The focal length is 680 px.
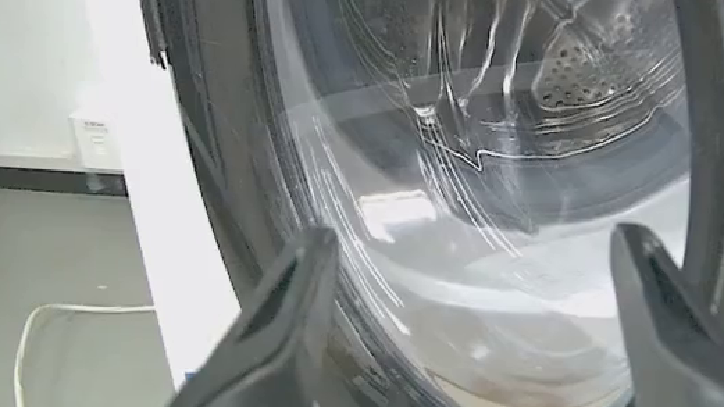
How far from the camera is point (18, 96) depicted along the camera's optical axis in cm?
124.6

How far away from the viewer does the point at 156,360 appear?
88.8cm

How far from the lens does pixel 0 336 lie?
965 millimetres

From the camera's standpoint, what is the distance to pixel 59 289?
3.428ft

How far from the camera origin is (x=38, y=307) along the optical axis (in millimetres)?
1013

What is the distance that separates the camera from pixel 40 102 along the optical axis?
1.24m

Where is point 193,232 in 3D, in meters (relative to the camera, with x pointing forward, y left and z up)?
(0.566, 0.129, -0.023)

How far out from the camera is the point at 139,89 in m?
0.51

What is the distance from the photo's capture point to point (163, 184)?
21.66 inches

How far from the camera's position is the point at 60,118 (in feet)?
4.11
